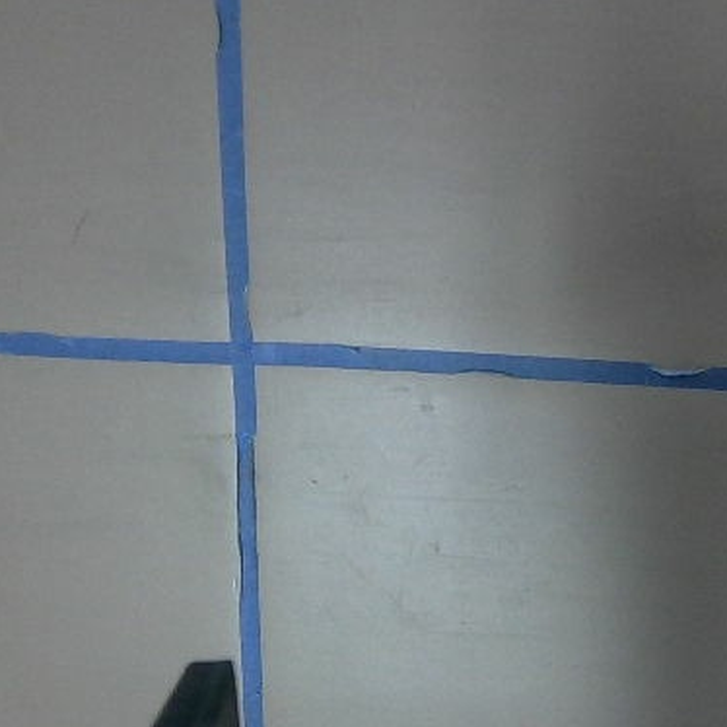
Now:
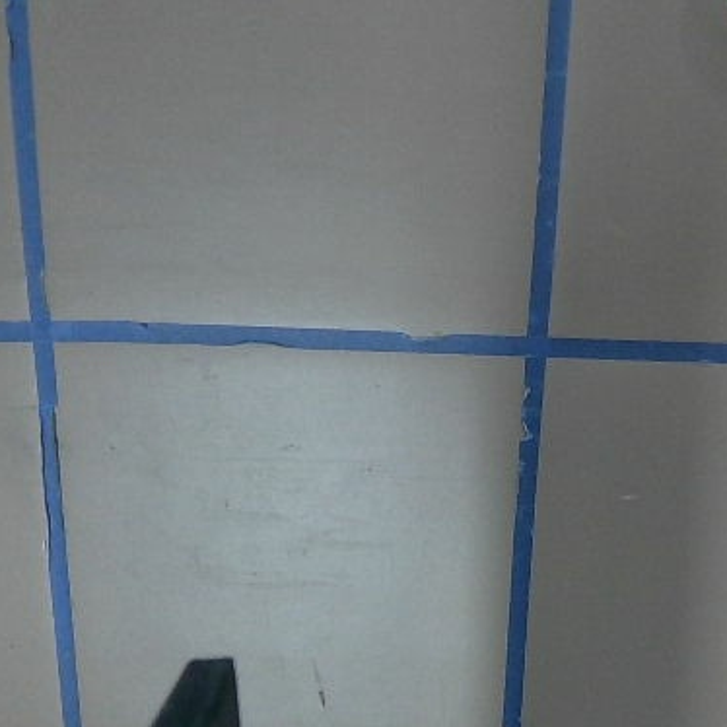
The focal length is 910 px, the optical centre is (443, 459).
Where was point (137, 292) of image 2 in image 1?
[349, 312]
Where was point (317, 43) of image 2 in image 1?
[578, 26]
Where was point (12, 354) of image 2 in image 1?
[209, 377]
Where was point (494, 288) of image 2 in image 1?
out of view
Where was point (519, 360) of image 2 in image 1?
out of view
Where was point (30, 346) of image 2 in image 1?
[229, 369]
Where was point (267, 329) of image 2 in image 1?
[495, 357]
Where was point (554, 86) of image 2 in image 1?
out of view
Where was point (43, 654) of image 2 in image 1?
hidden
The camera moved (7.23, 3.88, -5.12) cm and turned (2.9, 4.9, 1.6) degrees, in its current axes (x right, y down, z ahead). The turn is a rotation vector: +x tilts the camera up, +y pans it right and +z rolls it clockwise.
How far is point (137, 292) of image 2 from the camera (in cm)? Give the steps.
In image 1: (349, 312)
Lens distortion: small
Without the rotation = (349, 312) rotated by (-2.9, -4.9, -1.6) degrees = (267, 361)
Disparity in x = 267 - 137 = 130 px
Pixels from centre = 267 - 443 = -176 px
Depth = (focal length * move right - pixels from centre * move ahead) / disparity = (910 * 7.23 - (-176) * (-5.12)) / 130 = (6579.3 - 901.12) / 130 = 5678.18 / 130 = 43.7 cm
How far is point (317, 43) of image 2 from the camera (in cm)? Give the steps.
In image 1: (578, 26)
Lens distortion: small
Without the rotation = (578, 26) rotated by (-2.9, -4.9, -1.6) degrees = (486, 82)
Disparity in x = 486 - 317 = 169 px
Pixels from centre = 486 - 443 = 43 px
Depth = (focal length * move right - pixels from centre * move ahead) / disparity = (910 * 7.23 - 43 * (-5.12)) / 169 = (6579.3 - (-220.16)) / 169 = 6799.46 / 169 = 40.2 cm
